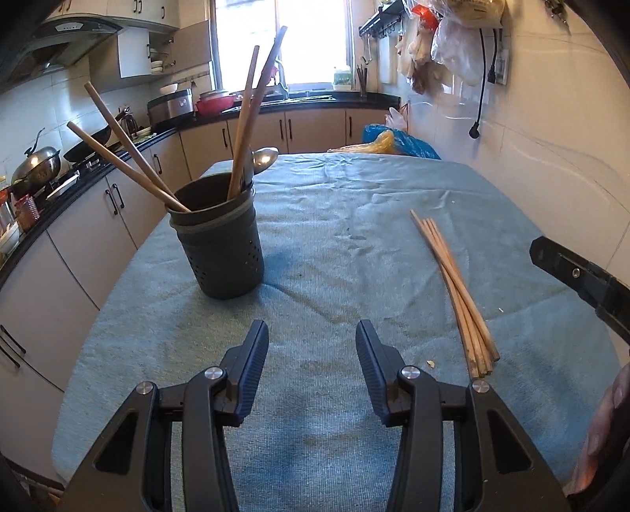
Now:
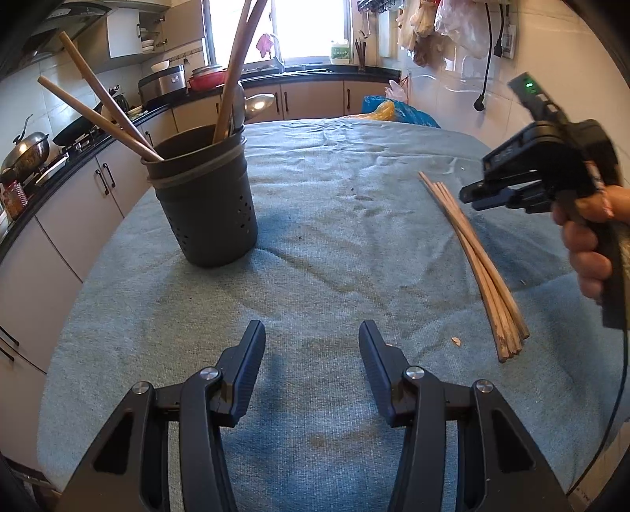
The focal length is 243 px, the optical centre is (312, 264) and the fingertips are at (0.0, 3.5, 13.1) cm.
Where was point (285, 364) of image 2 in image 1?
[286, 380]
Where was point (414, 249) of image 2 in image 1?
[399, 285]
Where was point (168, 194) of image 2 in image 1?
[189, 239]
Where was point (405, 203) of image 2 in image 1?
[395, 241]
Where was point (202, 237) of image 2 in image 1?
[217, 275]
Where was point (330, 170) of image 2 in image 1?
[329, 209]
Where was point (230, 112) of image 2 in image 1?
[239, 174]
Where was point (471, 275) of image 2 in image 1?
[450, 305]
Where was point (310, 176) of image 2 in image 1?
[311, 215]
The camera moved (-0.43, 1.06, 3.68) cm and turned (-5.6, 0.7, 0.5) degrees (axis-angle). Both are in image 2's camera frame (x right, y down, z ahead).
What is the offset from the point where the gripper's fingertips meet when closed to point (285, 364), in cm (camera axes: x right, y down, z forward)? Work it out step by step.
Same point in image 1: (286, 380)
Lens distortion: too large to triangulate
Depth ≈ 13.7 cm
Right of the camera ≈ -1.7 cm
Down from the camera ≈ 6.1 cm
Offset = (right, down, depth) - fingertips = (-1.7, 6.1, 13.7) - (0.0, 3.5, 13.1) = (-1.7, 2.6, 0.6) cm
Between the fingers? no
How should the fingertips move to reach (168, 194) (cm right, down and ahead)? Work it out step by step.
Same point in image 1: (189, 239)
Lens distortion: too large to triangulate
Depth ≈ 13.8 cm
Right of the camera ≈ -9.8 cm
Down from the camera ≈ -4.7 cm
Offset = (right, down, depth) - fingertips = (-9.8, -4.7, 13.8) - (0.0, 3.5, 13.1) = (-9.8, -8.2, 0.7) cm
Between the fingers? no
